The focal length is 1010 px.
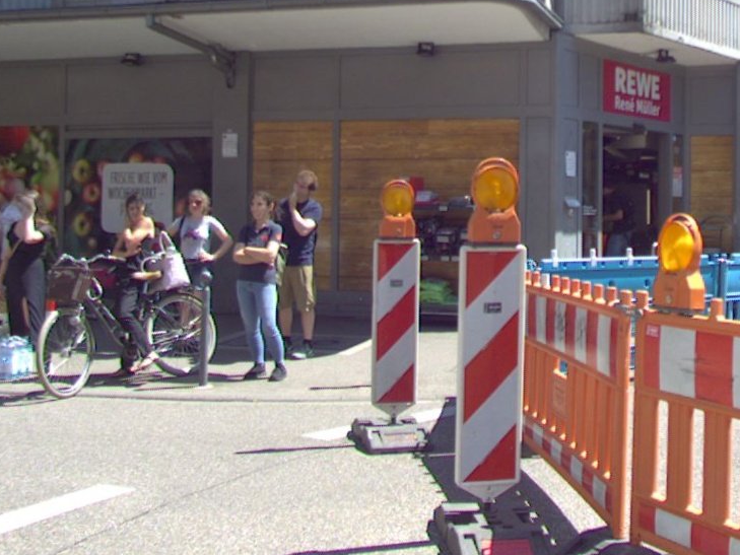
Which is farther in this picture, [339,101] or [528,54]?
[339,101]

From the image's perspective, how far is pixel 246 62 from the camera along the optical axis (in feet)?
43.0

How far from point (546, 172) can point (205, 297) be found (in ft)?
15.3

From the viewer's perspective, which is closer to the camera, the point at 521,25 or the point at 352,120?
the point at 521,25

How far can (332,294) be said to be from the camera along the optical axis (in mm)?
9901

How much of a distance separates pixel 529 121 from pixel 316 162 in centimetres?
281

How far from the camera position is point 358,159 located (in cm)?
1274

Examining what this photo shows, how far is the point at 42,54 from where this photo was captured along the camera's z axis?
539 inches

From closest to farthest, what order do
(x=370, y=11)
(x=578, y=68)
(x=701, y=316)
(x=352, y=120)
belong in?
(x=701, y=316) < (x=370, y=11) < (x=578, y=68) < (x=352, y=120)

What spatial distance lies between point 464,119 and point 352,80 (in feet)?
5.15

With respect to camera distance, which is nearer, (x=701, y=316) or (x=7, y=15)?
(x=701, y=316)

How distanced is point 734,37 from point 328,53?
17.8 feet

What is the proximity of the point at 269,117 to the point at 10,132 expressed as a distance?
3.98m

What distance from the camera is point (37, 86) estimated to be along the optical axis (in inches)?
566

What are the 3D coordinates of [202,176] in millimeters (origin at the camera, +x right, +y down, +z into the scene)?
(-2176, -1309, 13535)

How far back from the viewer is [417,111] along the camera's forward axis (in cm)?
1242

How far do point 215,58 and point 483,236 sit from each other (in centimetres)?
442

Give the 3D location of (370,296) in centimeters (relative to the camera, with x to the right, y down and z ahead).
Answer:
(2, 22, 1275)

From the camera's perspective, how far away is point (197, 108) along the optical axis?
13492 millimetres

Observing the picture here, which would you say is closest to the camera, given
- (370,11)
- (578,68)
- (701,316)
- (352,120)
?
(701,316)

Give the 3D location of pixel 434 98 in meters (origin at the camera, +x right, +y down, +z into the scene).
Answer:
(0.81, -2.14, 12.34)

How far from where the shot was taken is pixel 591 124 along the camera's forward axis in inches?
471

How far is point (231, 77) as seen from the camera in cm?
1321
